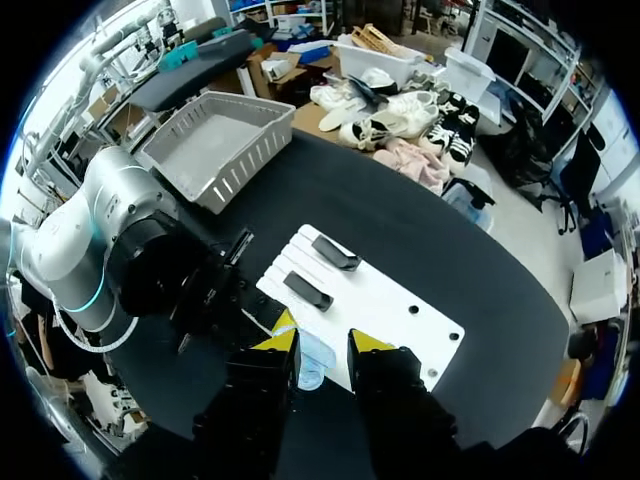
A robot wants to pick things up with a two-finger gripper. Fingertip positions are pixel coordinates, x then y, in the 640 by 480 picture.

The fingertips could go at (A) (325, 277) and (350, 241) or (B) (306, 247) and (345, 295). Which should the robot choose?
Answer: A

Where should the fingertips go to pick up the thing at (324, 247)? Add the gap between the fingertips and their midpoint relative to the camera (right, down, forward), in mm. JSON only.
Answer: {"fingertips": [[326, 269], [344, 246]], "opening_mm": 42, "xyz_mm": [15, 9, 288]}

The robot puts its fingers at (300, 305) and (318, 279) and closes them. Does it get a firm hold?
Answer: Yes

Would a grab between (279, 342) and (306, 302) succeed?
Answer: No

